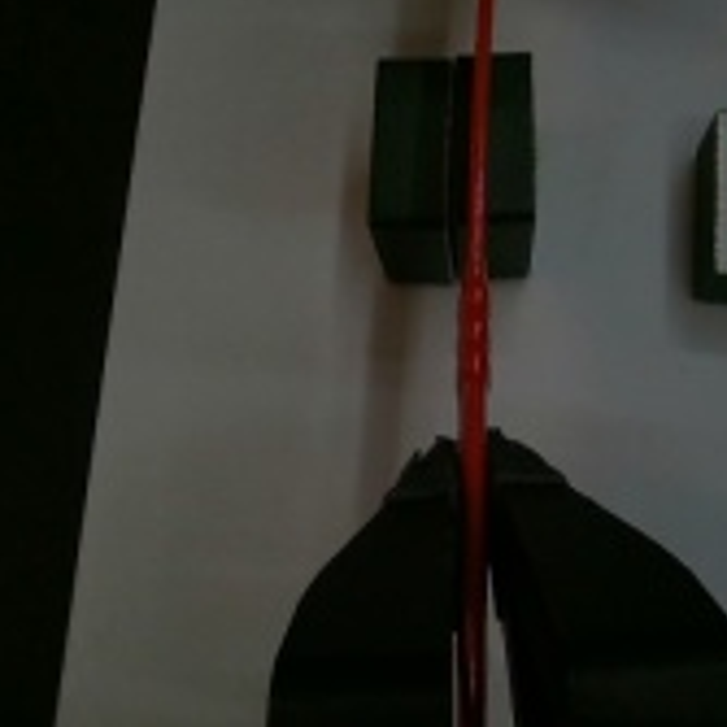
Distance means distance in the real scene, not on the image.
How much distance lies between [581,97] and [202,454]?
0.14 m

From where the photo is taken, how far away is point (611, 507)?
0.19 m

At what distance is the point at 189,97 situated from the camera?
22.7 centimetres

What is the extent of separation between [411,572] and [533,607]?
0.02 metres

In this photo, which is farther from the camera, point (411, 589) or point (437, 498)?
point (437, 498)

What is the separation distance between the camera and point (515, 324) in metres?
0.20

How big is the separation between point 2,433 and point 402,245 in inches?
5.18

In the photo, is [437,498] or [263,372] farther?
[263,372]

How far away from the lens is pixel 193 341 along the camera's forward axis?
214mm

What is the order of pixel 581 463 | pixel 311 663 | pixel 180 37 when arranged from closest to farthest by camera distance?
pixel 311 663, pixel 581 463, pixel 180 37

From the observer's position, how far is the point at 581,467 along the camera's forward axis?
0.19 m

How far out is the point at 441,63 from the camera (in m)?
0.18

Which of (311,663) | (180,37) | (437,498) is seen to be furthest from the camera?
(180,37)

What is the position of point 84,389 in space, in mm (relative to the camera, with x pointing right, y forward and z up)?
(-84, 217, -6)

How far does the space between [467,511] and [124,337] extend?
0.462ft

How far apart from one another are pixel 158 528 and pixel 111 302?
56mm

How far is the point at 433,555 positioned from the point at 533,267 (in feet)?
0.40

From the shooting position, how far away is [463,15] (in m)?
0.22

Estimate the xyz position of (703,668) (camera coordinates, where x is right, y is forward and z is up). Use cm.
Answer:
(3.6, 6.7, -2.4)

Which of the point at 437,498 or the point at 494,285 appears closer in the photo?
the point at 437,498

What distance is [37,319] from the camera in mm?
224

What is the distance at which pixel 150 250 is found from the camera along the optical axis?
22.1 centimetres

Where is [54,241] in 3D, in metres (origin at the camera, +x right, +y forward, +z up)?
(-0.097, 0.227, 0.029)
